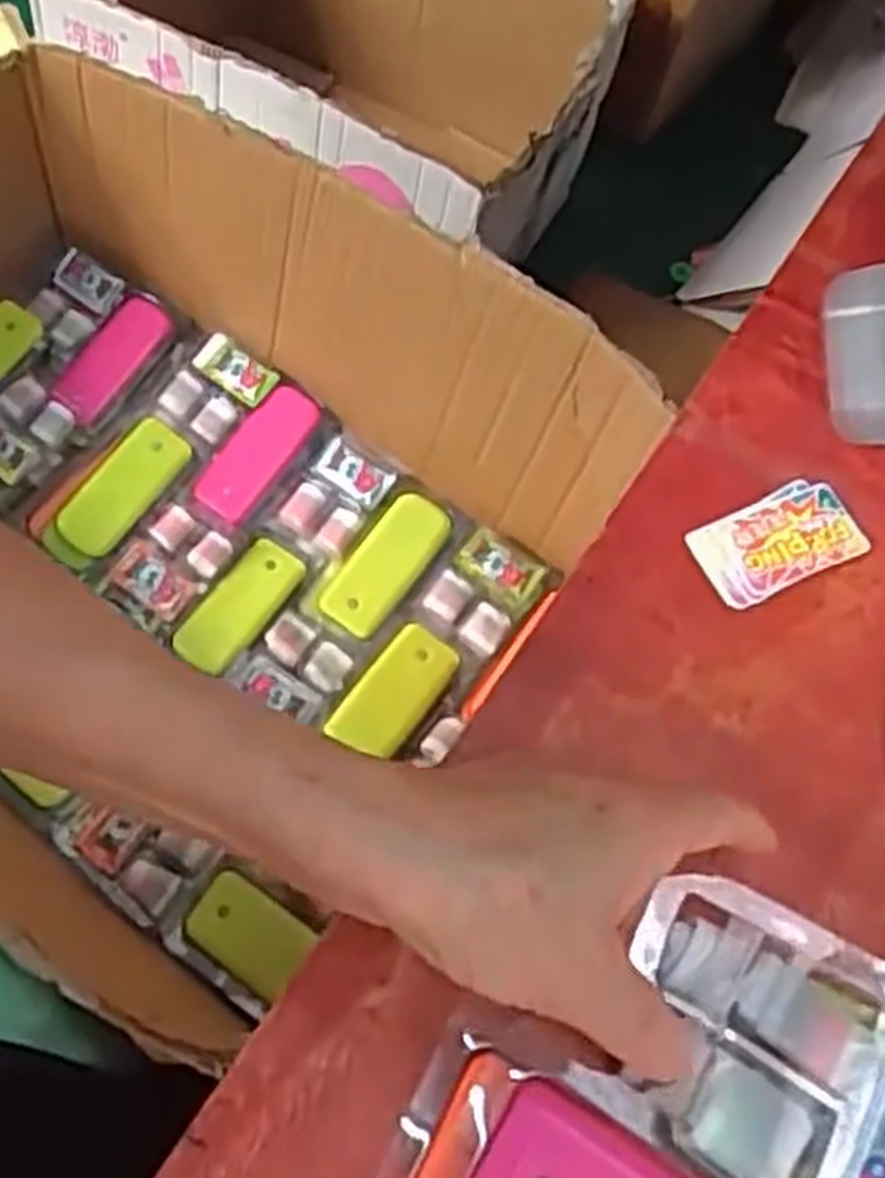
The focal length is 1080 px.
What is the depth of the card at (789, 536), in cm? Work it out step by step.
Edges: (706, 579), (847, 508)
Physical span ≈ 5.7 cm
Span in the image = √((847 - 706)² + (579 - 508)²) = 158 px
Distance = focal length × physical span / span in the image = 1080 × 5.7 / 158 = 39.0 cm
